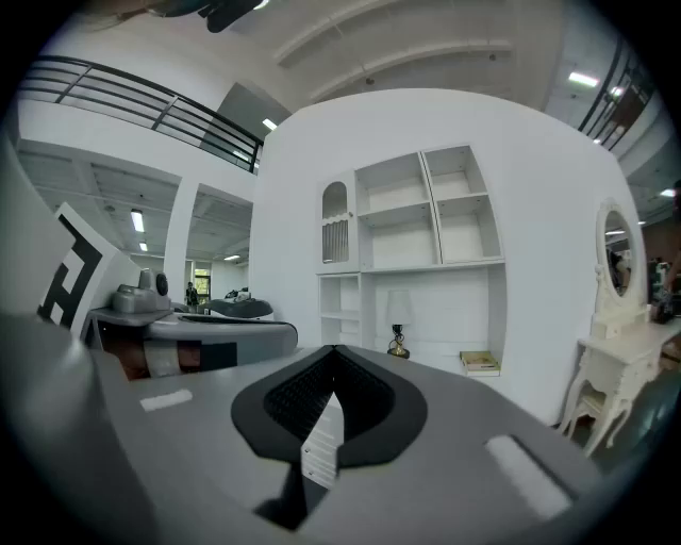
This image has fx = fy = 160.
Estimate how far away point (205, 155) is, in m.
1.347
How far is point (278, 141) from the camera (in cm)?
187.7
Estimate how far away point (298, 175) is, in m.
1.528
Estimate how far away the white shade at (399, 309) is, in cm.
83.9
